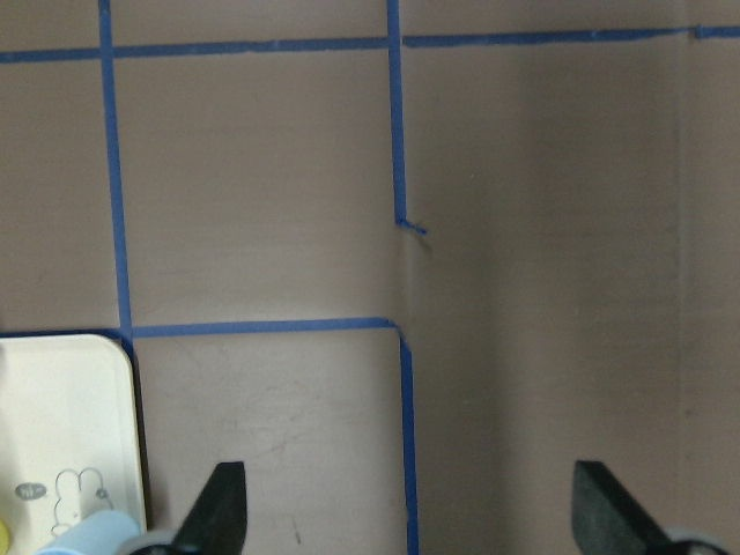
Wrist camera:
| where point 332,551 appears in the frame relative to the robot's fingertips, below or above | below |
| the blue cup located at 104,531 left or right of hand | left |
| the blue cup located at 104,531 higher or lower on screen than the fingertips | lower |
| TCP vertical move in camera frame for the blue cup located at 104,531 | down |
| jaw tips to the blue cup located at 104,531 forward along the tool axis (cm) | 25.8 |
